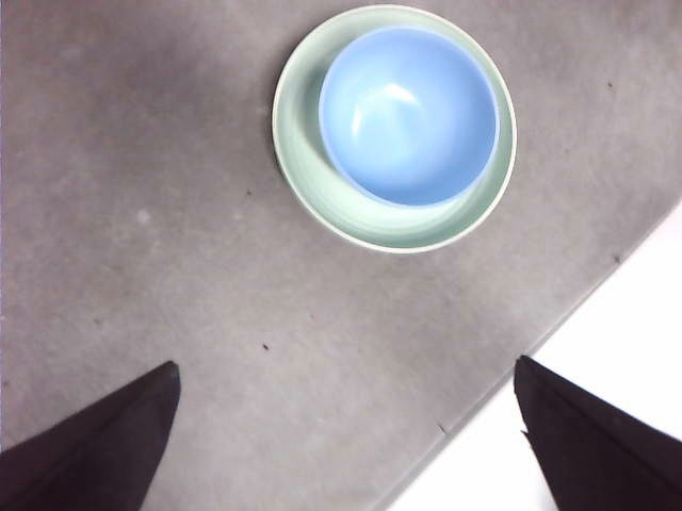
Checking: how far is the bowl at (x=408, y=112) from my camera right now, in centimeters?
40.9 centimeters
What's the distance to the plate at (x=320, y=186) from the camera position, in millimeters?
389 millimeters
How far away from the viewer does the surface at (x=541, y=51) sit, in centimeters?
44.3 centimeters
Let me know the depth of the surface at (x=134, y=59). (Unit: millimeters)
381 millimeters
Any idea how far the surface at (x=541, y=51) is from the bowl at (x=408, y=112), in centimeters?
14.5 centimeters
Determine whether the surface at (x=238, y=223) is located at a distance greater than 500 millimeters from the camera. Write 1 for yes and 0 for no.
0
